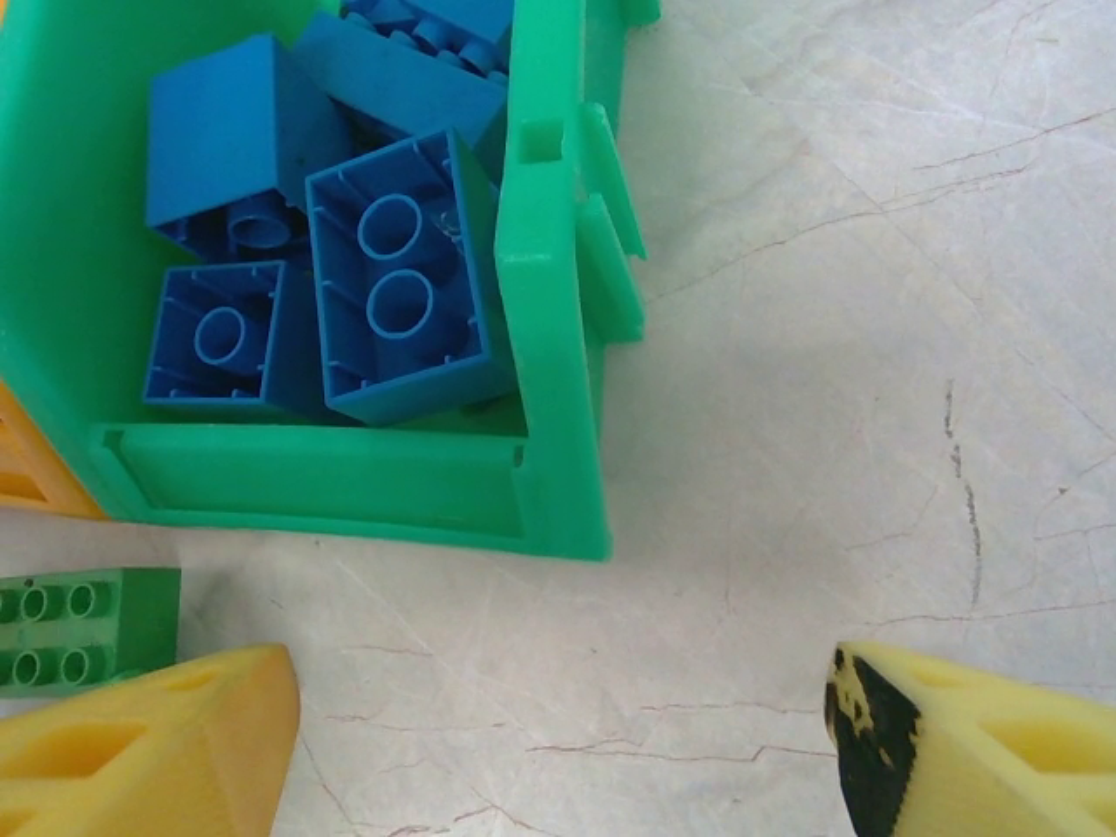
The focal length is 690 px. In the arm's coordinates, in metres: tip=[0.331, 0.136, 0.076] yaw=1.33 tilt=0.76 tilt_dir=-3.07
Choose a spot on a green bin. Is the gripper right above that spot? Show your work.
Green bin: pixel (558, 349)
Spot straight below the gripper: (640, 649)
Offset right in the picture ≈ 0.001 m
Offset up in the picture ≈ 0.046 m
Picture right, in the arm's axes = (cos(yaw), sin(yaw)) = (cos(1.33), sin(1.33)) = (0.238, 0.971)
Picture up, in the arm's axes = (-sin(yaw), cos(yaw)) = (-0.971, 0.238)
Move = offset right × picture right + offset up × picture up = 0.001 × (0.238, 0.971) + 0.046 × (-0.971, 0.238) = (-0.044, 0.012) m
Target = tip + move = (0.331, 0.136) + (-0.044, 0.012) = (0.287, 0.148) m
Length of the move = √((-0.044)² + 0.012²) = 0.046 m
Lined up (within 0.02 m)? 0.046 ≥ 0.02, so no
